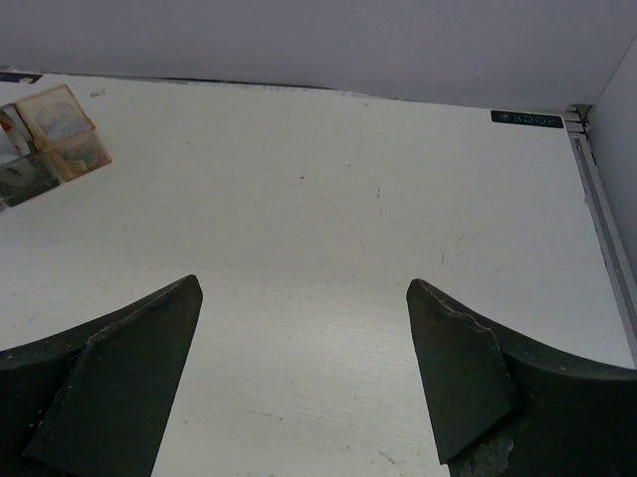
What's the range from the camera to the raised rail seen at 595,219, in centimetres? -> The camera is 50.0 cm from the raised rail seen at 595,219.
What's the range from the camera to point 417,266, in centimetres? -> The camera is 46.3 cm from point 417,266.
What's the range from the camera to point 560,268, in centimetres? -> The camera is 45.3 cm from point 560,268.
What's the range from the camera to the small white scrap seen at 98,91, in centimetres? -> The camera is 73.7 cm from the small white scrap seen at 98,91.
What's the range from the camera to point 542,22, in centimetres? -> The camera is 57.0 cm from point 542,22.
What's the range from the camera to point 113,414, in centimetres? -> The camera is 8.9 cm from point 113,414.
